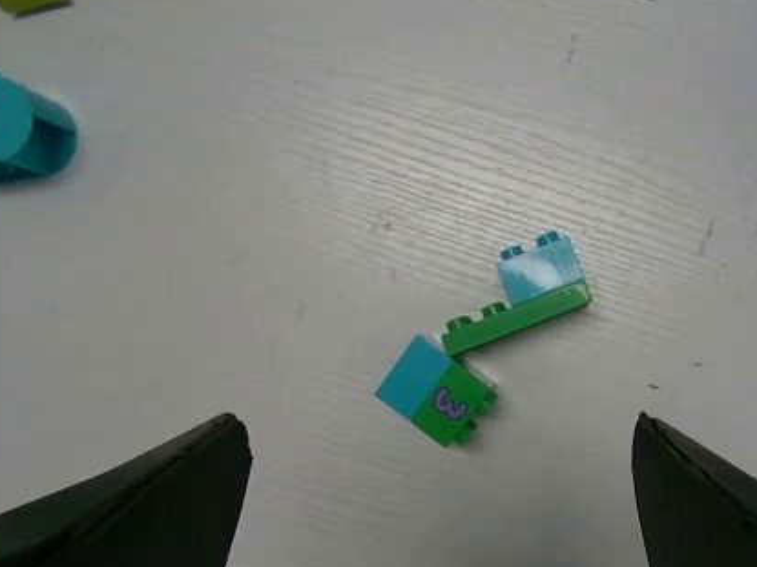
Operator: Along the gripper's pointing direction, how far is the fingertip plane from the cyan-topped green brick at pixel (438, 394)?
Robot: ~9.3 centimeters.
